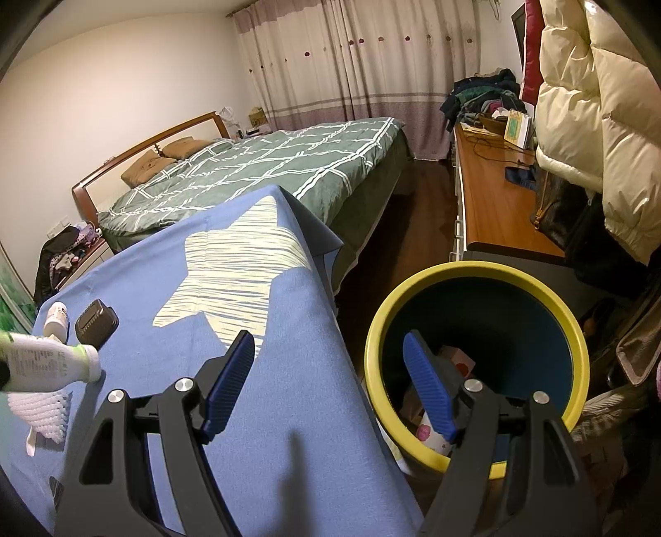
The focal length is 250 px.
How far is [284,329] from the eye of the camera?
18.9 centimetres

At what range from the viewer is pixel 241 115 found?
2795 millimetres

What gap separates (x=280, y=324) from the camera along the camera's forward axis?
193 mm

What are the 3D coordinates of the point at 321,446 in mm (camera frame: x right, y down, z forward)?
(-4, 98, 118)

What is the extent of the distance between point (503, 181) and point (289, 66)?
290.6 cm

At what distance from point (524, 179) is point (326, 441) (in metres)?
0.94

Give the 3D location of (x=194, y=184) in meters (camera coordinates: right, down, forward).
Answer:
(-0.842, -0.547, 1.380)

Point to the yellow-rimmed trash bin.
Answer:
(578, 343)

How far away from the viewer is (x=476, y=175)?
2.427 feet

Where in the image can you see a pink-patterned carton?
(430,434)

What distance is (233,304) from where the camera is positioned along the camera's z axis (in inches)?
8.64

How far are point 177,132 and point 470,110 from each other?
2758 mm

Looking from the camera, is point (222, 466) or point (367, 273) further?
point (367, 273)

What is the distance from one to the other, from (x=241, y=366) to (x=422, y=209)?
1.94 m

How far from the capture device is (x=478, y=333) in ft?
0.95

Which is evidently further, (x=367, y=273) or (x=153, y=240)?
(x=367, y=273)

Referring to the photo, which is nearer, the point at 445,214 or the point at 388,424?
the point at 388,424

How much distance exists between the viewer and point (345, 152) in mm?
1119

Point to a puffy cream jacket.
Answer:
[599, 124]

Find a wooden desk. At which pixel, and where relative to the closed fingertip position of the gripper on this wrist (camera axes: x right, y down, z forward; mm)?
[496,207], offset (459, -211, 439)

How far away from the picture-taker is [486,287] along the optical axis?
26.1cm
